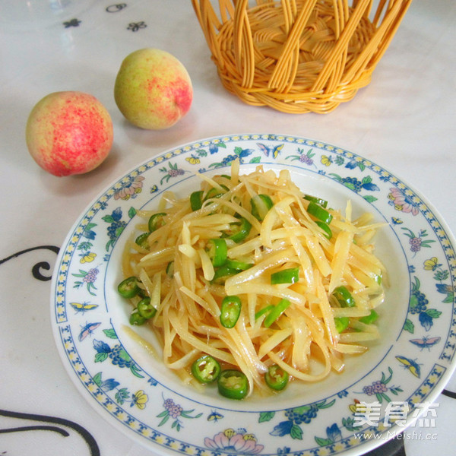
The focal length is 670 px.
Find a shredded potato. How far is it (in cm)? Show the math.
Pixel: (252, 283)
Edge pixels: (125, 255), (382, 301)
Size in pixels = √((382 - 125)² + (301 - 255)²) = 261 px
Physical size ≈ 15.2 cm
Depth = focal length × physical size / size in pixels = 670 × 15.2 / 261 = 39.0 cm
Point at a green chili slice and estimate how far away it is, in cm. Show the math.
Pixel: (230, 311)
Edge pixels: (227, 327), (233, 296)
Size in pixels = √((233 - 227)² + (327 - 296)²) = 32 px
Physical size ≈ 1.8 cm
Depth = focal length × physical size / size in pixels = 670 × 1.8 / 32 = 37.7 cm
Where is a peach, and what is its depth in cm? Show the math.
Pixel: (69, 133)
Edge pixels: (26, 139), (112, 127)
Size in pixels = √((112 - 26)² + (139 - 127)²) = 87 px
Physical size ≈ 6.1 cm
Depth = focal length × physical size / size in pixels = 670 × 6.1 / 87 = 47.0 cm
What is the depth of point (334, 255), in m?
0.403
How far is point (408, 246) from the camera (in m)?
0.409
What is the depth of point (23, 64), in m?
0.635
